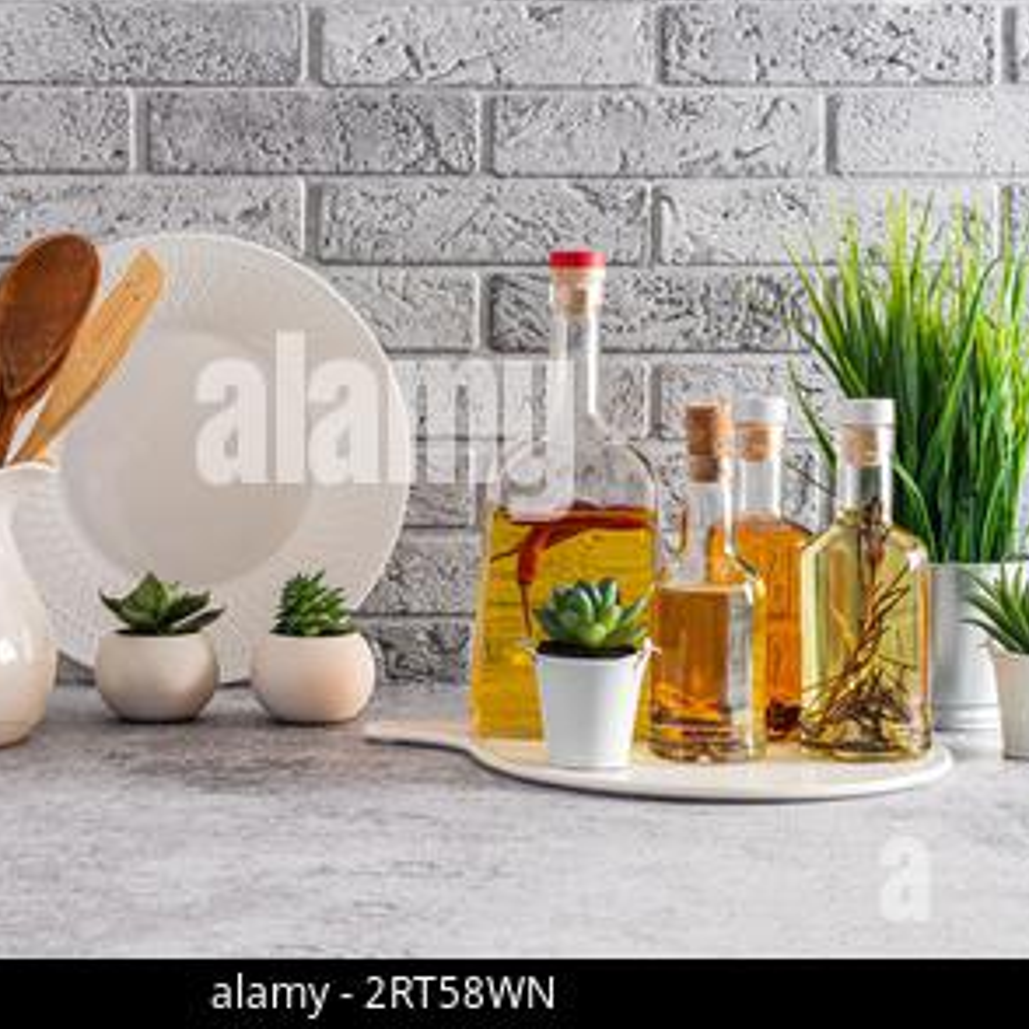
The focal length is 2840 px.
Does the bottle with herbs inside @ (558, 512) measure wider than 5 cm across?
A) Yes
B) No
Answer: A
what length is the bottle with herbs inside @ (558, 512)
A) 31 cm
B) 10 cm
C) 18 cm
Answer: A
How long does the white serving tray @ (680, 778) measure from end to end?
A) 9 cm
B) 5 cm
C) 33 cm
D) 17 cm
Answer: C
